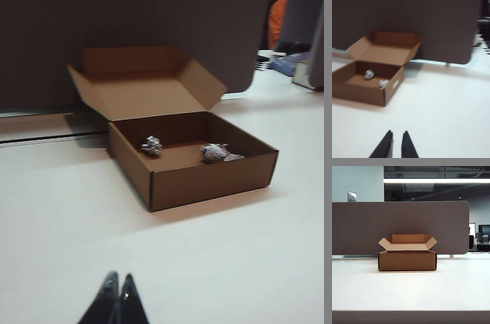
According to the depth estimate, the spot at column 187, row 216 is 16.2 inches from the camera.
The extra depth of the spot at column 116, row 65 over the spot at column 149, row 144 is 5.3 inches.
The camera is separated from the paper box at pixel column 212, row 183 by 17.0 inches.
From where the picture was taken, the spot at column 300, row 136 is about 26.5 inches away.
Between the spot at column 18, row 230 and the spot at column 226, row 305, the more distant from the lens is the spot at column 18, row 230.
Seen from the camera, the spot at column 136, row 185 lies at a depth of 17.6 inches.
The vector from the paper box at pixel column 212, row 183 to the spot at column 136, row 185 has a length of 4.3 inches.
